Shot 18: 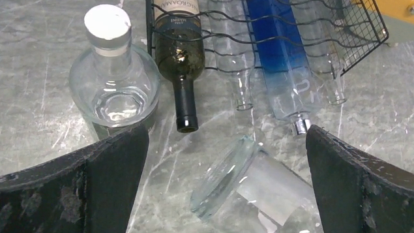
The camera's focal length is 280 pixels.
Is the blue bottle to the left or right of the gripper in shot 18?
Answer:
right
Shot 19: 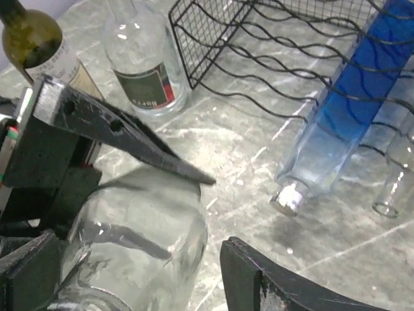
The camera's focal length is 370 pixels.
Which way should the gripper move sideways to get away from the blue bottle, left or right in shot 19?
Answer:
left
